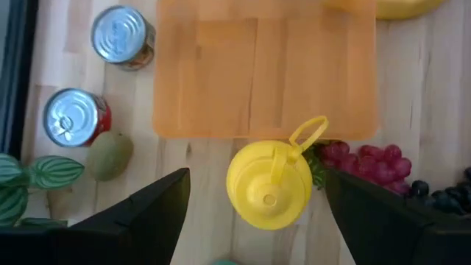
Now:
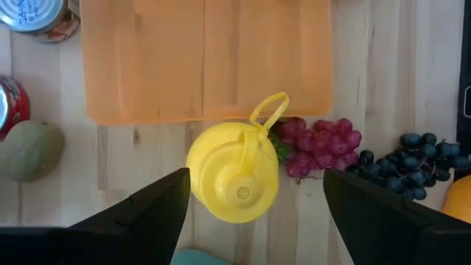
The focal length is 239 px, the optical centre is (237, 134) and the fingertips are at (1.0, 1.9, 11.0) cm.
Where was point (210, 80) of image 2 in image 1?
[257, 103]
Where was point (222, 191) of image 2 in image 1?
[252, 199]
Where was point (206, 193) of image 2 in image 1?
[239, 201]
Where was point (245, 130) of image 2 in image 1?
[277, 146]
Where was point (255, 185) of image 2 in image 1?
[281, 194]
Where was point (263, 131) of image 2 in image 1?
[298, 150]
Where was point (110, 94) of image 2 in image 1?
[171, 112]
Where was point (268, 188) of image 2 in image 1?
[296, 200]
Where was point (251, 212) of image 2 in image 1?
[279, 220]
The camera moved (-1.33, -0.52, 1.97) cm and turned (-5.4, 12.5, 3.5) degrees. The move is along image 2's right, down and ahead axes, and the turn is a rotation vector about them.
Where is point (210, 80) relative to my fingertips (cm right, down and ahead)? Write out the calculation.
Same point in image 1: (257, 103)
Lens distortion: small
With the camera's turn undone = (257, 103) rotated by (5.4, -12.5, -3.5) degrees = (202, 80)
Parallax in x = 202 − 210 = -8 px, too small to triangulate
Depth ≈ 30.7 cm
Right of the camera = (x − centre x) × depth / focal length = (210 − 237) × 30.7 / 239 = -3.5 cm
Down from the camera = (y − centre y) × depth / focal length = (80 − 134) × 30.7 / 239 = -6.9 cm
From the fingertips = (right, down, depth) − fingertips = (-3.5, -6.9, 30.7) − (1.0, 1.9, 11.0) = (-4.5, -8.8, 19.7) cm
Is that point where the fingertips would close? no
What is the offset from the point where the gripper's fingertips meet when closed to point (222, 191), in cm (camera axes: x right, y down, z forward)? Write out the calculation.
Same point in image 1: (252, 199)
Lens distortion: small
With the camera's turn undone = (252, 199) rotated by (5.4, -12.5, -3.5) degrees = (203, 176)
Parallax in x = 203 − 222 = -19 px
Pixels from centre = 203 − 237 = -34 px
Depth = (focal length × move right − pixels from centre × move ahead) / parallax = (239 × (-1.33) − (-34) × 1.97) / (-19) = (-317.87 − (-66.98)) / (-19) = -250.89 / (-19) = 13.2 cm
Right of the camera = (x − centre x) × depth / focal length = (222 − 237) × 13.2 / 239 = -0.8 cm
Down from the camera = (y − centre y) × depth / focal length = (191 − 134) × 13.2 / 239 = 3.1 cm
From the fingertips = (right, down, depth) − fingertips = (-0.8, 3.1, 13.2) − (1.0, 1.9, 11.0) = (-1.8, 1.2, 2.2) cm
Is that point where the fingertips would close? no
